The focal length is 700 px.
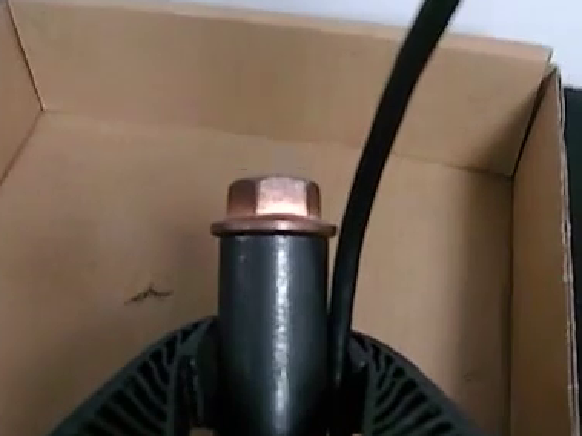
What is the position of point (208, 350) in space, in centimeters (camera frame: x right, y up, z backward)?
(-1.4, -2.3, -12.1)

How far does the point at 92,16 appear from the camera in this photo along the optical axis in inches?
9.49

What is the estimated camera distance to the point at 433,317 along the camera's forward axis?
21.0cm

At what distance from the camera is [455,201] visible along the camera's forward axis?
0.241m

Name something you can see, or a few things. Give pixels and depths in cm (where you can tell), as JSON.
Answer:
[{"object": "sleeve", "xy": [269, 307]}, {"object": "box", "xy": [267, 66], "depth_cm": 24.0}, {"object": "bolt", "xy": [274, 201]}]

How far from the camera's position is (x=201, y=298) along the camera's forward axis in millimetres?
219

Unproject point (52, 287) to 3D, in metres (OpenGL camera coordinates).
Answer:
(-0.077, -0.023, -0.225)

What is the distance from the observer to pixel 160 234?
237 millimetres

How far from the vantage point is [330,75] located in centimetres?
23.6

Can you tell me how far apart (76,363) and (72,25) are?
0.118 metres

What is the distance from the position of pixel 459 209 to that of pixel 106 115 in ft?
0.459

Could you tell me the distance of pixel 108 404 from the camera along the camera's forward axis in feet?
0.332

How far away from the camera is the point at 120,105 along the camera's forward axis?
26.9 cm

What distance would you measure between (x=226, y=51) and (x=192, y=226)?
0.199 ft
